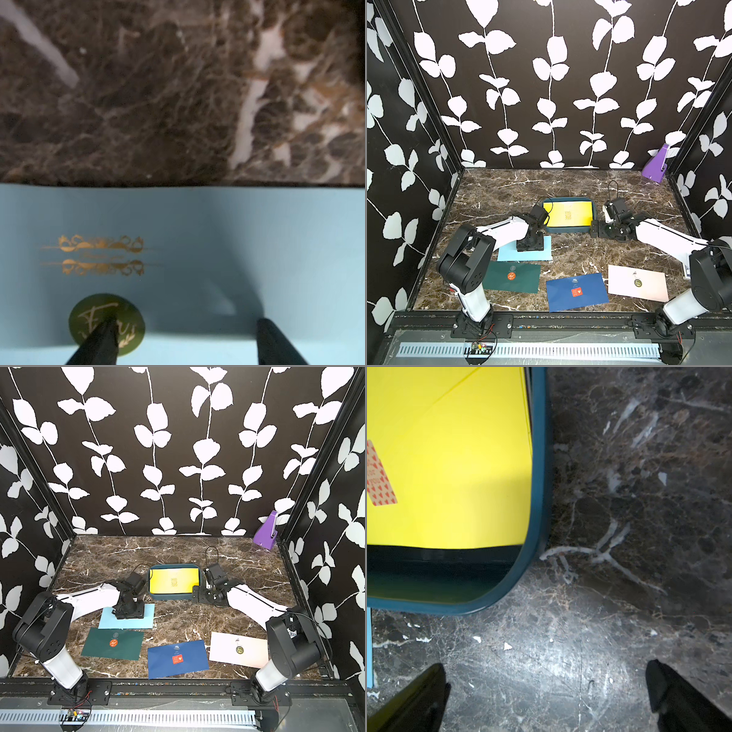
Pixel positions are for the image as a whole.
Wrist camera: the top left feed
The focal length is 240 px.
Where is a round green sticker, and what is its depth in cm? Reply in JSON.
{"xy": [89, 319], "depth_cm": 9.2}
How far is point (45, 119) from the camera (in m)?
0.072
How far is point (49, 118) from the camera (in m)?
0.072
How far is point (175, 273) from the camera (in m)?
0.087
